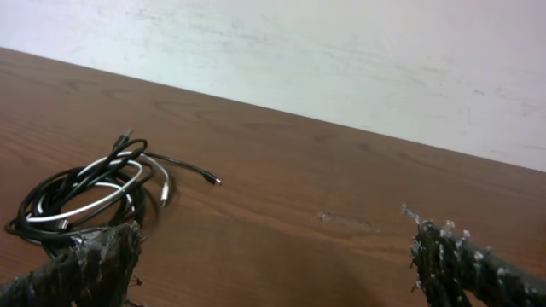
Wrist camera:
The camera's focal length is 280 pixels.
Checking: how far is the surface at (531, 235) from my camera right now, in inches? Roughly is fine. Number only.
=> 15
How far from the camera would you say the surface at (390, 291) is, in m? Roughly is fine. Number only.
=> 0.28
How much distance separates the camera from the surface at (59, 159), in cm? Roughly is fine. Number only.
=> 37
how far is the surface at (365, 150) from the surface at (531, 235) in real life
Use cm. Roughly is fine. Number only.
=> 26
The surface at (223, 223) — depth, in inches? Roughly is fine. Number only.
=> 13
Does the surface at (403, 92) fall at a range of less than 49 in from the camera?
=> Yes.
